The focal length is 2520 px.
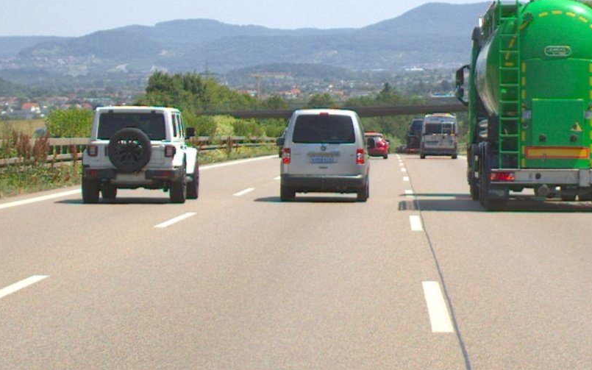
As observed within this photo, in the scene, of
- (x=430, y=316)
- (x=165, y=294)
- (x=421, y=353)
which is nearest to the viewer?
(x=421, y=353)

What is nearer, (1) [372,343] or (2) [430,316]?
(1) [372,343]

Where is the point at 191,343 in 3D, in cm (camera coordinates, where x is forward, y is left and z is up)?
(1667, 69, -104)

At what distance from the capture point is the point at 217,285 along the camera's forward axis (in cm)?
2219

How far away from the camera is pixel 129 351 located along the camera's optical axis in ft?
52.5

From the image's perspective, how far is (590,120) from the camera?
4337 centimetres

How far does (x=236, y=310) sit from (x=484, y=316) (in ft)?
6.17

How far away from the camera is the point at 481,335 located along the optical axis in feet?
56.9

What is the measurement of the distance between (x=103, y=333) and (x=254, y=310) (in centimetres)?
220

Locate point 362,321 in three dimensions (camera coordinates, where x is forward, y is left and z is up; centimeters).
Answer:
(1852, -49, -99)

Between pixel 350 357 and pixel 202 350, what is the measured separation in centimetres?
102

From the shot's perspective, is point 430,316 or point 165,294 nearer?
point 430,316

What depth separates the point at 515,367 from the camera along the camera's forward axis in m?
15.2

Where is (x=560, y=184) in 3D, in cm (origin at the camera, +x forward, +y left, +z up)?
(4457, -469, 1)

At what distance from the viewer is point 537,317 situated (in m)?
19.0

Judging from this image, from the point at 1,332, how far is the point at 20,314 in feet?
5.70

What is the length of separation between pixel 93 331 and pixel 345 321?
6.81ft

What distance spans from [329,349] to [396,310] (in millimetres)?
3201

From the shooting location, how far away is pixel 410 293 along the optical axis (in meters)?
21.3

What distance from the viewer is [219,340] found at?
16.8 metres

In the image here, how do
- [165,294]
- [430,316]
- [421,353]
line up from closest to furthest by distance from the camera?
[421,353] < [430,316] < [165,294]

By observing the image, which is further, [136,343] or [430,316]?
[430,316]

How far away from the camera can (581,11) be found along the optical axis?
144 ft
